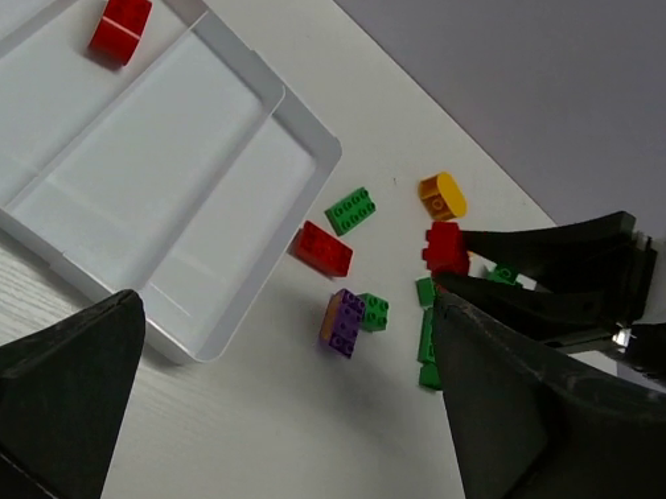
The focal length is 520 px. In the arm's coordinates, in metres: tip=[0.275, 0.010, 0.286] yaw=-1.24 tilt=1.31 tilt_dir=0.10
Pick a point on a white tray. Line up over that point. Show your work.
White tray: at (163, 177)
Where the gripper would land: (40, 374)
Offset right in the image ≈ 0.068 m
Offset up in the image ≈ 0.168 m
Image right, in the arm's axes = (cos(yaw), sin(yaw)) = (cos(-1.24), sin(-1.24)) = (0.325, -0.946)
Image up, in the arm's axes = (-sin(yaw), cos(yaw)) = (0.946, 0.325)
Move = offset right · image right + offset up · image up = 0.068 · (0.325, -0.946) + 0.168 · (0.946, 0.325) = (0.181, -0.010) m
Goal = tip + move = (0.275, 0.010) + (0.181, -0.010) = (0.456, 0.000) m
Length of the move = √(0.181² + (-0.010)²) = 0.181 m
Already lined up (within 0.02 m)? 0.181 ≥ 0.02, so no
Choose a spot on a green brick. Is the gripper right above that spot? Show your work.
Green brick: at (350, 210)
Where the gripper would land: (40, 374)
Offset right in the image ≈ 0.277 m
Offset up in the image ≈ 0.190 m
Image right, in the arm's axes = (cos(yaw), sin(yaw)) = (cos(-1.24), sin(-1.24)) = (0.325, -0.946)
Image up, in the arm's axes = (-sin(yaw), cos(yaw)) = (0.946, 0.325)
Move = offset right · image right + offset up · image up = 0.277 · (0.325, -0.946) + 0.190 · (0.946, 0.325) = (0.270, -0.200) m
Goal = tip + move = (0.275, 0.010) + (0.270, -0.200) = (0.545, -0.190) m
Length of the move = √(0.270² + (-0.200)²) = 0.336 m
Lined up (within 0.02 m)? 0.336 ≥ 0.02, so no
